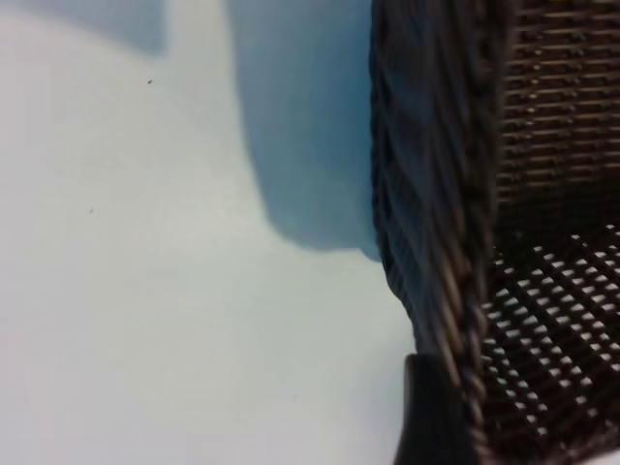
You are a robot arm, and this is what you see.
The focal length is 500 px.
Point x=269, y=113 and point x=384, y=415: which of them is farther from the lens? -> point x=384, y=415
From this vantage point, how far off is point x=61, y=374? -> approx. 206 mm
What's the distance from my viewpoint to point x=31, y=247? -> approx. 177 mm
Now find how far point x=188, y=232 is from point x=61, y=374. -> approx. 80 mm
depth check: point x=332, y=407 vs point x=188, y=232, which is farther -> point x=332, y=407
Along the viewing direction, how far away is point x=247, y=27? -> approx. 168 mm
